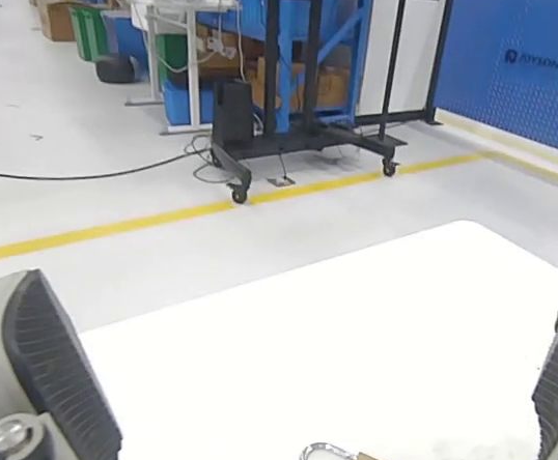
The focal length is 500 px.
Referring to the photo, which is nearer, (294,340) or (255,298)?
(294,340)

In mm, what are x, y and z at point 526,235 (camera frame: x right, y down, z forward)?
(1231, 22, 2376)

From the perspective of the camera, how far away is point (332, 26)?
3.166m

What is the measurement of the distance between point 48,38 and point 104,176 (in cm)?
373.0

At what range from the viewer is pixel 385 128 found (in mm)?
3814

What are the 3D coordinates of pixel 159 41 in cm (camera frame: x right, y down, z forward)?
(-81.0, -127.4, 359.6)

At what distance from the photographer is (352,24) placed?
10.348ft

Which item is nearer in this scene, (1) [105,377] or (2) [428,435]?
(2) [428,435]

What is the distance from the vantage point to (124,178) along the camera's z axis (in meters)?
2.574

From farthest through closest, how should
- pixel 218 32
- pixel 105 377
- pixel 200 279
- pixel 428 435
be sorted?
pixel 218 32, pixel 200 279, pixel 105 377, pixel 428 435

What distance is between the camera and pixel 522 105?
3.414 m

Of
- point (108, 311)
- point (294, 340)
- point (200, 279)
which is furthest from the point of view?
point (200, 279)

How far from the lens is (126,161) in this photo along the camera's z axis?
9.160 ft

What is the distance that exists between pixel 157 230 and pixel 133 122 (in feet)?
4.799

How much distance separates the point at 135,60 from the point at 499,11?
2.853 m

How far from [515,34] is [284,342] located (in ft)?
11.708

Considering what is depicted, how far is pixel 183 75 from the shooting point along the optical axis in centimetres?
343.8

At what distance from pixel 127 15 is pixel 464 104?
2.785 m

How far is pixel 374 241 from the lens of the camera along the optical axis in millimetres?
2203

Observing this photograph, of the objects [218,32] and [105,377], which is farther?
[218,32]

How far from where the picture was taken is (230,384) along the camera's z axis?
46.7 cm

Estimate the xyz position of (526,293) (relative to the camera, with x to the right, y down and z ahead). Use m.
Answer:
(0.334, 0.084, 0.635)

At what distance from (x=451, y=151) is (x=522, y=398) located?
3.180 meters
